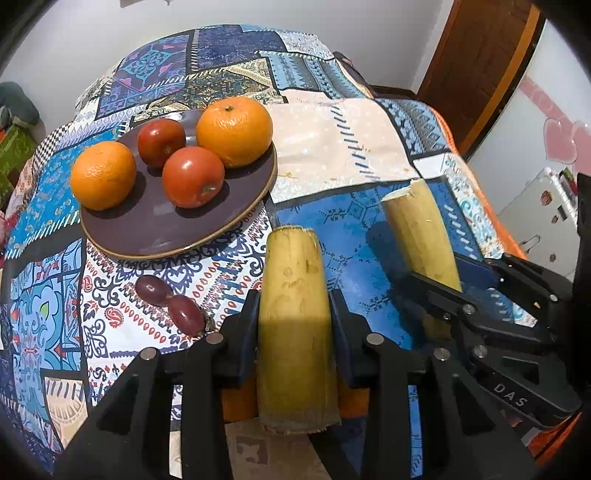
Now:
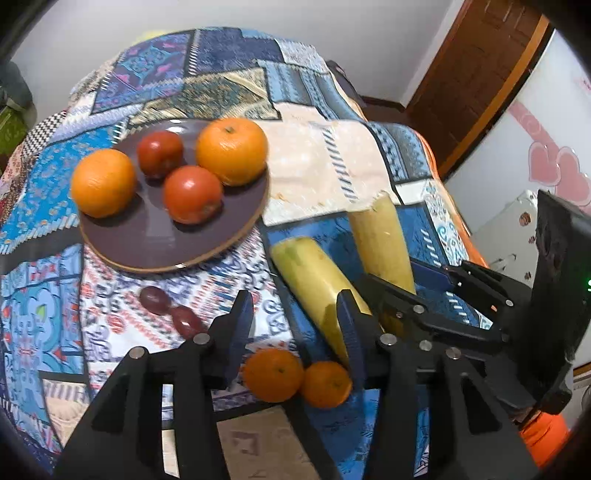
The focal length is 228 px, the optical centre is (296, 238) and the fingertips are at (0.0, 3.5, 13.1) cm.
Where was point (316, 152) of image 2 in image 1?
[324, 128]
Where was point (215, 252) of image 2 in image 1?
[218, 234]
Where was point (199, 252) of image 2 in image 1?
[200, 235]
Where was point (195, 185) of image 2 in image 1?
[194, 165]
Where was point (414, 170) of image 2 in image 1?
[431, 144]
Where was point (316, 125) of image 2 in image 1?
[323, 104]
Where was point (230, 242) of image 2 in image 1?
[235, 223]
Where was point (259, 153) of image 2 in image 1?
[262, 128]
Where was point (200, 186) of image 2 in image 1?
[200, 165]
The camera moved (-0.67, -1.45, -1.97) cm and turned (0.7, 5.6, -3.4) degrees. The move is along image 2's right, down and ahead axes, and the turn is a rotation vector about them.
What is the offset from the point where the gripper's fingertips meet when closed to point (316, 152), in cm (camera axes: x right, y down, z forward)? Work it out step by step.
Same point in image 1: (324, 128)
Lens distortion: too large to triangulate
Depth by eye ≈ 24.2 cm
Right of the camera ≈ 2.2 cm
Down from the camera ≈ -9.6 cm
Offset = (right, down, depth) - fingertips = (2.2, -9.6, 24.2) - (0.0, 3.5, 13.1) = (2.2, -13.1, 11.1) cm
Would closing now pinch that exact spot? no
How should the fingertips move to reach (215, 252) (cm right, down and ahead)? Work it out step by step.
Same point in image 1: (218, 234)
Lens distortion: small
Corrected for the turn = (218, 234) rotated by (-0.7, -5.6, 3.4) degrees = (193, 231)
Shift in x = 193 - 215 = -22 px
Pixels from centre = 193 - 296 = -103 px
Depth = (focal length · move right - pixels from centre · move ahead) / shift = (228 · (-0.67) - (-103) · (-1.97)) / (-22) = (-152.76 - 202.91) / (-22) = -355.67 / (-22) = 16.2 cm
Right of the camera ≈ -6.0 cm
Down from the camera ≈ 1.1 cm
Offset = (right, down, depth) - fingertips = (-6.0, 1.1, 16.2) - (0.0, 3.5, 13.1) = (-6.0, -2.4, 3.1) cm
Would closing now pinch that exact spot? no
